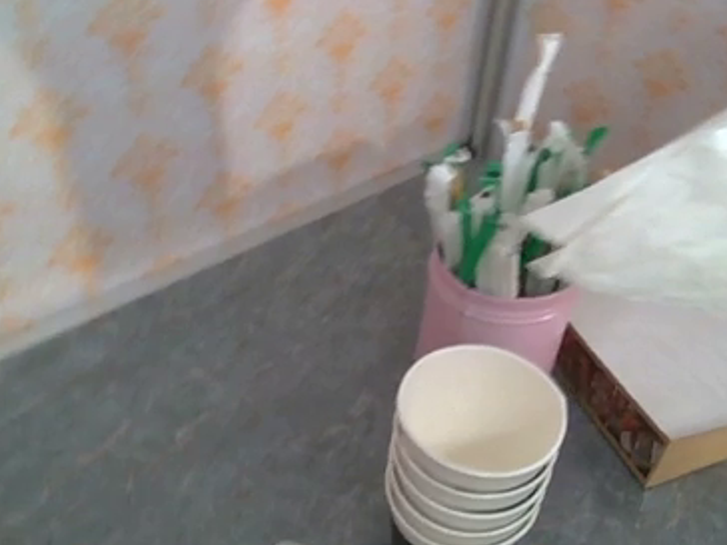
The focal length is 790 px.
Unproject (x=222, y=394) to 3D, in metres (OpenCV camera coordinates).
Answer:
(-0.110, 0.096, 0.623)

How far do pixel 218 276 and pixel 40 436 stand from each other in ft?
0.705

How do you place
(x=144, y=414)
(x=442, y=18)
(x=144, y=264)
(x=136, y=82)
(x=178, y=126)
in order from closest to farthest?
(x=144, y=414) → (x=136, y=82) → (x=178, y=126) → (x=144, y=264) → (x=442, y=18)

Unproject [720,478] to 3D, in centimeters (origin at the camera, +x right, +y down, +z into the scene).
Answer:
(27.8, 16.0, 58.7)

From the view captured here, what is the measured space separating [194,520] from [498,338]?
241 millimetres

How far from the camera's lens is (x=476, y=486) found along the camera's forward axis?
0.376 meters

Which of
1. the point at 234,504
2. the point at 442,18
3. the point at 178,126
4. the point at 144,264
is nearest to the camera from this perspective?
the point at 234,504

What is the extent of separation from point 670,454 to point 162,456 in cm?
36.8

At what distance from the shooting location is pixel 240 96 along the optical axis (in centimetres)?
72.0

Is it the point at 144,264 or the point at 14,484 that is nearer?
the point at 14,484

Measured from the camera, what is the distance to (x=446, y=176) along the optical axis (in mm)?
486

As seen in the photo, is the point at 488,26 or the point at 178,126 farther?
the point at 488,26

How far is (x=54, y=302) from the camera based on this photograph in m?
0.699

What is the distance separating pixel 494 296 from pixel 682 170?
17.3cm

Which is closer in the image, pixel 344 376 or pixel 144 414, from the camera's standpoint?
pixel 144 414

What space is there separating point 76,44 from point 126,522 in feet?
1.132

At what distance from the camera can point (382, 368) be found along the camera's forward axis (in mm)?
656

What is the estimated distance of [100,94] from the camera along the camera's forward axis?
0.629m

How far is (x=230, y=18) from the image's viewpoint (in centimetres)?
67.1

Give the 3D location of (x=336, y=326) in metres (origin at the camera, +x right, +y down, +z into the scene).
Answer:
(-0.023, 0.048, 0.692)

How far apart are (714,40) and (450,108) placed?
312 mm

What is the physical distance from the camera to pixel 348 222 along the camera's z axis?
0.808 m

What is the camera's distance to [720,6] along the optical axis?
0.694m
